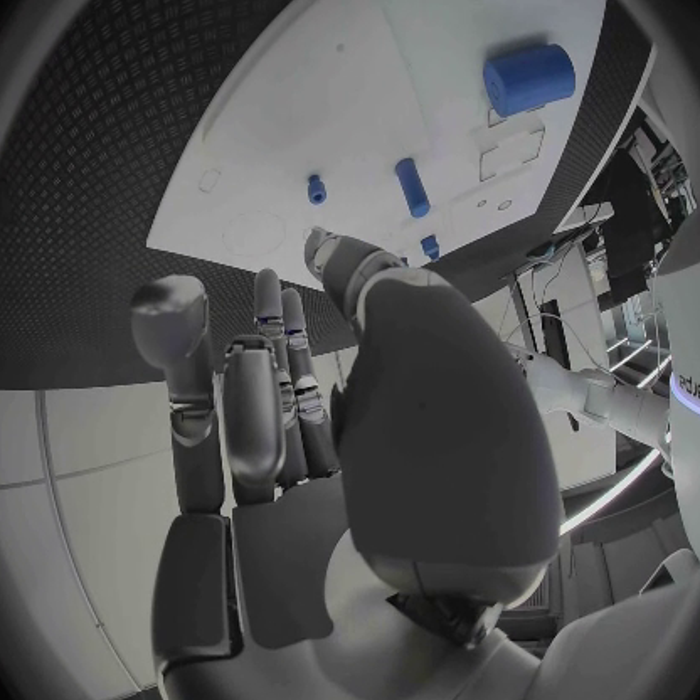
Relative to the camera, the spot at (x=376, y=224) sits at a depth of 244 millimeters.
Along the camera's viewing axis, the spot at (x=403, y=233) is 275 millimeters out.
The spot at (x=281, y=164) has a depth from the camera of 138 millimeters.
